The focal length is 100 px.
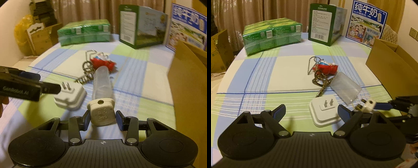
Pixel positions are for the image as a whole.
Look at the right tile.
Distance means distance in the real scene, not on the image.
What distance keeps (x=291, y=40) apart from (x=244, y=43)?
0.211m

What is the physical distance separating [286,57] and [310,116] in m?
0.241

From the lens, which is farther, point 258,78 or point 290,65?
point 290,65

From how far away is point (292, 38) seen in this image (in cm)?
40.1

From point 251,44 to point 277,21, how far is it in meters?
0.220

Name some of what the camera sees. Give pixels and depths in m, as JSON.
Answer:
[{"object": "white two-pin adapter", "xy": [325, 114], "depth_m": 0.179}]

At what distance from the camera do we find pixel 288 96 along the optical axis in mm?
232

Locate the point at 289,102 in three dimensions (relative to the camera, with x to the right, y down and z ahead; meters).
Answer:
(-0.053, 0.048, 0.220)

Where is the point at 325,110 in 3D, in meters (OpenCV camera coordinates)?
(0.027, 0.056, 0.185)

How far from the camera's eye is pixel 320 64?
0.263 metres

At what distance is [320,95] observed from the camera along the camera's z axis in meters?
0.242

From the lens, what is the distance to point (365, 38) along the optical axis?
20.10 inches

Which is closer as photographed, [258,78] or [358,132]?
[358,132]

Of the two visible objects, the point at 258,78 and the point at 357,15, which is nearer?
the point at 258,78

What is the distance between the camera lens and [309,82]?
271 millimetres

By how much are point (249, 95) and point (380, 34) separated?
2.329 ft

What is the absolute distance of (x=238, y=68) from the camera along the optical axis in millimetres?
281

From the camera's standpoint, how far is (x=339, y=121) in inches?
7.72
